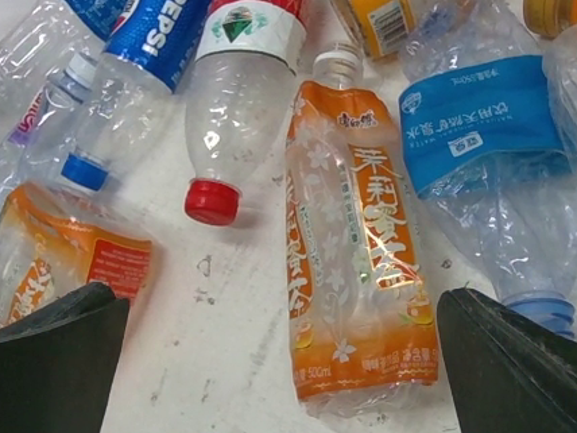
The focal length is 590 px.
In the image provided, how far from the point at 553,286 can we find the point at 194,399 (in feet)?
0.689

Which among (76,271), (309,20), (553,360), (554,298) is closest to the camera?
(553,360)

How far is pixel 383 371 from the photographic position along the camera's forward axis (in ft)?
0.864

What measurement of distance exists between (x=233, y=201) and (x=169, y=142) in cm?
11.0

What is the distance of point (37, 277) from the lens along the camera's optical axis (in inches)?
14.95

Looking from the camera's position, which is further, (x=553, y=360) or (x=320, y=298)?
(x=320, y=298)

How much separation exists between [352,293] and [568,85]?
134mm

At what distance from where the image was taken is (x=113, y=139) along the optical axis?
447 mm

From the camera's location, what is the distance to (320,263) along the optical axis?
1.009ft

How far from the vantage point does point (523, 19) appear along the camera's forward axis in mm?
347

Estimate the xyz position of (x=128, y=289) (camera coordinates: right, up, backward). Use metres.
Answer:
(-0.102, -0.046, -0.373)

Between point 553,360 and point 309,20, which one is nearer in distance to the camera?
point 553,360

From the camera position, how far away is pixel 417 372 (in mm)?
256

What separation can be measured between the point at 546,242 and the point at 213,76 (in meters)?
0.215

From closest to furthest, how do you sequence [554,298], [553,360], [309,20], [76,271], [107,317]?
[553,360]
[107,317]
[554,298]
[76,271]
[309,20]

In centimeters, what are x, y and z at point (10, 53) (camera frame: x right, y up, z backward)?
(-22.2, 13.0, -46.7)

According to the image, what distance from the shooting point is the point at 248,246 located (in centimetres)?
37.2

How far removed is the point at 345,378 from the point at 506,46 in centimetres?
19.4

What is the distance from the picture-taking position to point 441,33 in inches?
12.68

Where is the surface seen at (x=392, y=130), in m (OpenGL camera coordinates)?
(0.058, 0.048, -0.324)

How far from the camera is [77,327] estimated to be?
0.119 meters

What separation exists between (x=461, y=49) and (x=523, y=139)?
0.067 m

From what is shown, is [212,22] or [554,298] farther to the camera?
[212,22]
